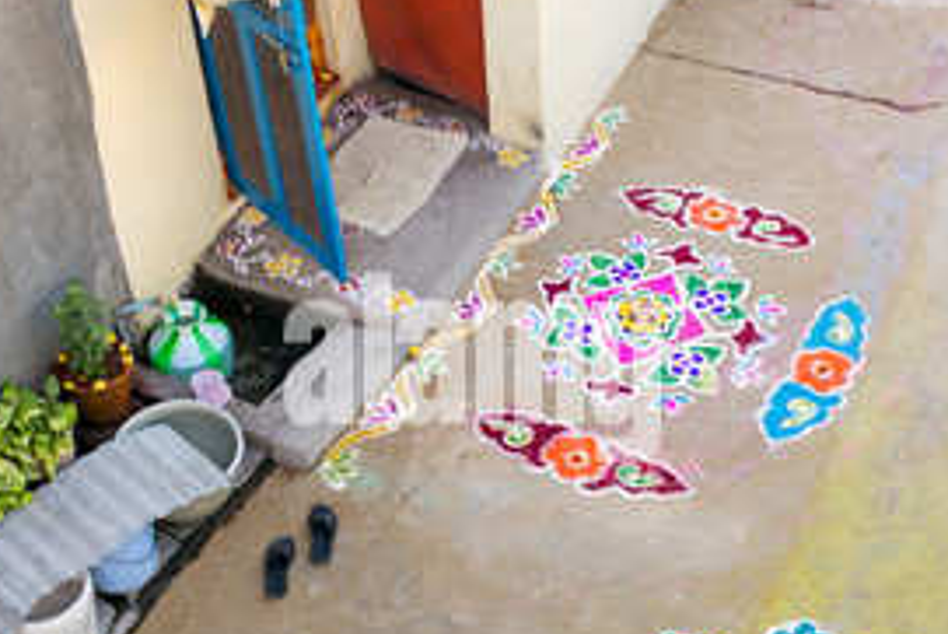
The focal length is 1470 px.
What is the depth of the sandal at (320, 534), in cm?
622.3
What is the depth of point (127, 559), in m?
5.996
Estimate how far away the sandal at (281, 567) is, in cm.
611.3
